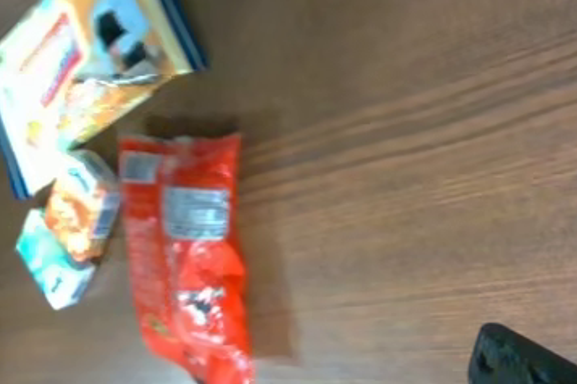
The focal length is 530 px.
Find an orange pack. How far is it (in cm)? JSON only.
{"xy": [178, 171], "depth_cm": 32.7}
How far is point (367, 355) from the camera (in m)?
0.292
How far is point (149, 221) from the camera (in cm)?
34.4
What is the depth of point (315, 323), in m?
0.311
